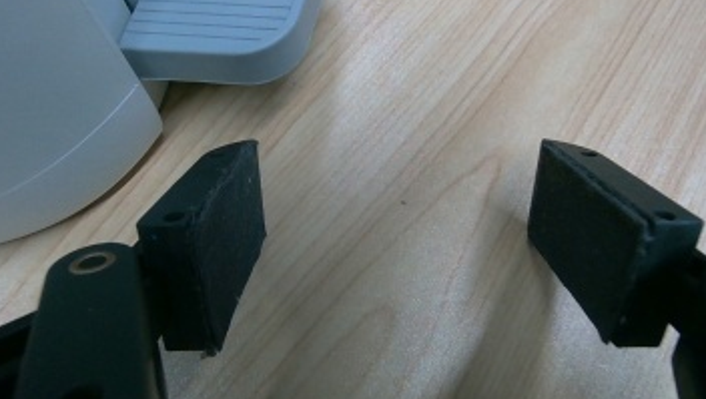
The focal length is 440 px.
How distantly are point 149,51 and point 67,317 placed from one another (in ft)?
0.190

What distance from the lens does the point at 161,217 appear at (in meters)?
0.067

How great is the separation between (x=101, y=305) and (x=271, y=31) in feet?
0.204

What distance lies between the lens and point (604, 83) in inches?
4.79

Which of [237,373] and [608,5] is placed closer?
[237,373]

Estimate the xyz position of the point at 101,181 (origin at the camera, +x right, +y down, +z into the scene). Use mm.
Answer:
(-58, -4, 102)

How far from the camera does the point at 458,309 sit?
0.319 ft

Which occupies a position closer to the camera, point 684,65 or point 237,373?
point 237,373

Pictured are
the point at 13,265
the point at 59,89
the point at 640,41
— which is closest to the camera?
the point at 59,89

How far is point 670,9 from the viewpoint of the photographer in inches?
5.24

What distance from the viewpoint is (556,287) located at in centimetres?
9.9

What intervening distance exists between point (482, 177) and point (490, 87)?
0.029 metres

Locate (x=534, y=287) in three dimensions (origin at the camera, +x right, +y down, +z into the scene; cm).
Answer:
(4.2, 2.0, 9.9)

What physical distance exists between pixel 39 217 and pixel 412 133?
0.293ft

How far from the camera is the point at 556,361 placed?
9.2cm

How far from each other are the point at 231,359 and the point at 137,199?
1.84 inches

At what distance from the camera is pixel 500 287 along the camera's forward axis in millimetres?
99

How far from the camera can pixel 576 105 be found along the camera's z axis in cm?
11.9

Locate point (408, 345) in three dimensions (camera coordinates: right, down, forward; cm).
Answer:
(1.2, 3.1, 9.4)

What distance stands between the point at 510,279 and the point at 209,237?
0.219 ft

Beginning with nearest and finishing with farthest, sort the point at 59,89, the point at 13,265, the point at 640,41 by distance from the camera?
the point at 59,89 < the point at 13,265 < the point at 640,41

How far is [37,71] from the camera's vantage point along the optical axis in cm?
7.4
